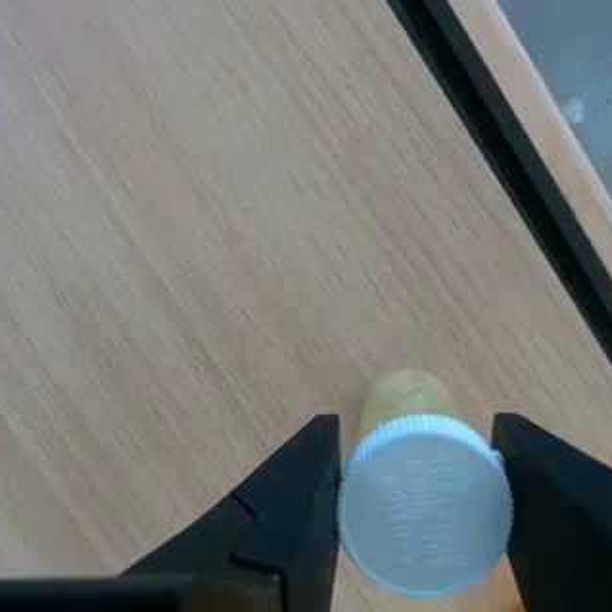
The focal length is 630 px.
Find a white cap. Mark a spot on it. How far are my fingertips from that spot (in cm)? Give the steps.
Where the fingertips would meet: at (433, 449), depth: about 10.9 cm
White cap: at (424, 495), depth: about 9.1 cm
Ahead = object depth - fingertip depth = 9.1 - 10.9 = -1.8 cm
Right of the fingertips: about -0.3 cm
Down from the fingertips: about 0.4 cm
Straight-line distance = sqrt(ahead^2 + right^2 + down^2) = sqrt((-1.8)^2 + (-0.3)^2 + 0.4^2) = 1.9 cm
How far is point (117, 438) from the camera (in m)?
0.15
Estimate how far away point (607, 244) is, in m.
0.18
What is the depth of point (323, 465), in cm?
8.5
